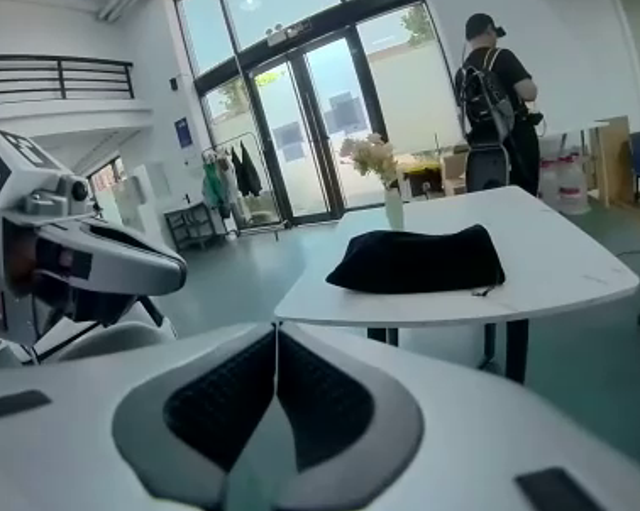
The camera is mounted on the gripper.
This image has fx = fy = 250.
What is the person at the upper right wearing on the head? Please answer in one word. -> Cap
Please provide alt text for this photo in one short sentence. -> A robotic gripper faces a white table holding a black cloth pouch and a vase of flowers in a bright room with glass doors.
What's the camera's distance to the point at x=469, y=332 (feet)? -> 4.3 feet
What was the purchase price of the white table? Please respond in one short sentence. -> The photo does not show what the table cost, so its price cannot be determined.
